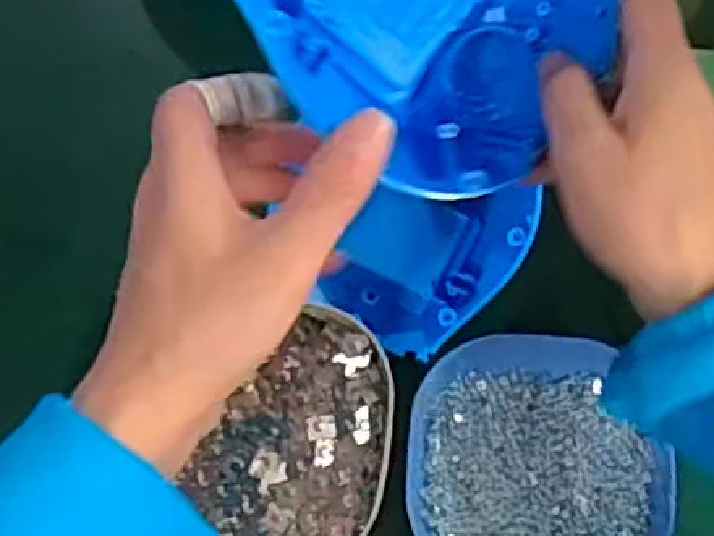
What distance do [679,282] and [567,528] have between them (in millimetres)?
187

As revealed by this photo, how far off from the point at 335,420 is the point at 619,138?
216 millimetres

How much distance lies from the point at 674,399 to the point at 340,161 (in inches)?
5.55

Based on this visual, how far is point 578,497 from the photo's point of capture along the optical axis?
46.9 centimetres

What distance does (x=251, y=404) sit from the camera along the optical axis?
18.95 inches

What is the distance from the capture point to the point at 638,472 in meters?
0.47

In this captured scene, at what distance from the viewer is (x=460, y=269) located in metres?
0.51

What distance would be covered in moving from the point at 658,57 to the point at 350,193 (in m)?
0.13

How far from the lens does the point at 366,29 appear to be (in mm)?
383

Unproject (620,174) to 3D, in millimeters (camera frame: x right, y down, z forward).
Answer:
(92, -33, 330)

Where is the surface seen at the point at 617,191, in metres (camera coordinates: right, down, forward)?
(0.091, -0.026, 0.330)

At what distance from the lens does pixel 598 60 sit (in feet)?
1.24

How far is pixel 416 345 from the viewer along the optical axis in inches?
19.52

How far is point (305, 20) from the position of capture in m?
0.38

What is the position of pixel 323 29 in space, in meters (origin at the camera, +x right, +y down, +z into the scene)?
(-0.012, -0.093, 0.383)

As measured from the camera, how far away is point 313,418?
0.48m

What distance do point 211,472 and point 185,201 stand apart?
0.591 feet

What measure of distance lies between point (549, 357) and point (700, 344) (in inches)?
7.37
